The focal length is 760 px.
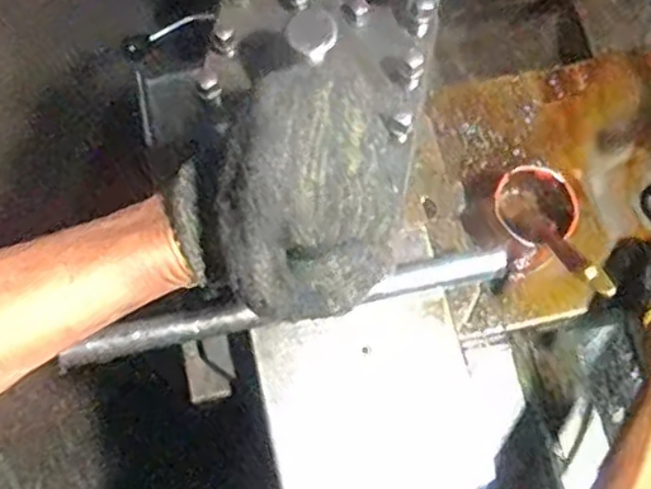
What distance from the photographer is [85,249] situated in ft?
1.203

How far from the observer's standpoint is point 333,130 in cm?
34.4

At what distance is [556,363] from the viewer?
68.1cm

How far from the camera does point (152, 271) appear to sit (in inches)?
14.66

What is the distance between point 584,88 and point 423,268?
24.9 centimetres

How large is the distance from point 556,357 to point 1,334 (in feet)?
1.612

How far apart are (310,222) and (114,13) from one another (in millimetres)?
1507

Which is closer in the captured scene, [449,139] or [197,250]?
[197,250]

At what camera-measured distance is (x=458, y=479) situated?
487 millimetres

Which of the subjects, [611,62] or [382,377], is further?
[611,62]

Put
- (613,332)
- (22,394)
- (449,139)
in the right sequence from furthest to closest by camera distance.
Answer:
(22,394)
(613,332)
(449,139)

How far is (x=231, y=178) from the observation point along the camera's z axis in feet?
1.107

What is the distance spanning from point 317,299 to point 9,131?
1444 mm

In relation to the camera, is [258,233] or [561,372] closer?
[258,233]

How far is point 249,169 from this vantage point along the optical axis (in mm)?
328

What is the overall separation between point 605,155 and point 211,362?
0.364m

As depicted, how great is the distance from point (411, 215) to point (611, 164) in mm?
201

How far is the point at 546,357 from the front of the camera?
27.01 inches

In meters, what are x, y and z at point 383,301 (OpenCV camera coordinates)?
(0.040, 0.039, 0.526)

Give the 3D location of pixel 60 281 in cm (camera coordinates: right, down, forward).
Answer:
(-12.6, 1.8, 36.0)

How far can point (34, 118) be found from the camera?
1.616 metres

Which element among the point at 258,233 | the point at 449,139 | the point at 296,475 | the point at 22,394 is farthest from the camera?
the point at 22,394

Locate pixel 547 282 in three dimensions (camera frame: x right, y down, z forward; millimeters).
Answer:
(175, 30, 601)
